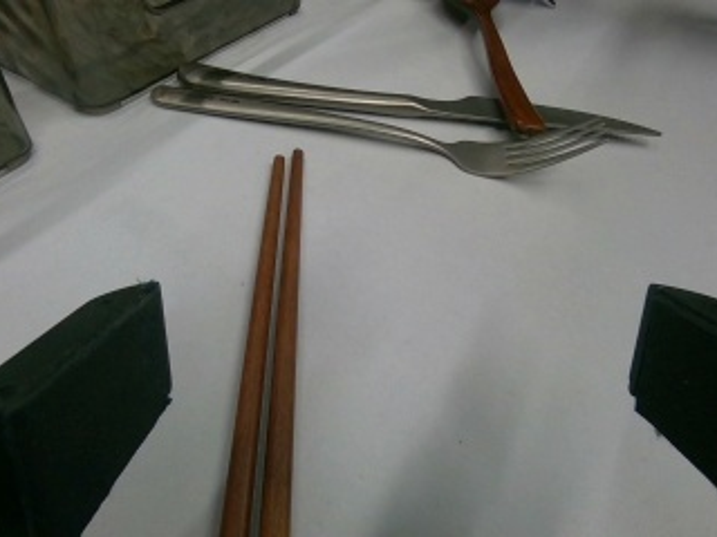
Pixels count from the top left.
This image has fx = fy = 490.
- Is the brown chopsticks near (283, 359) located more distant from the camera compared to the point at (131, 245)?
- Nope.
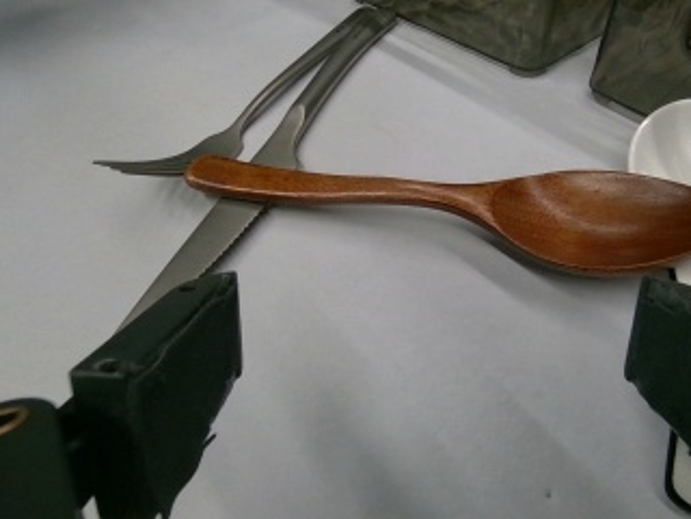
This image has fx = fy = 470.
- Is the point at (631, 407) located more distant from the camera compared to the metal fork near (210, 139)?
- Nope.
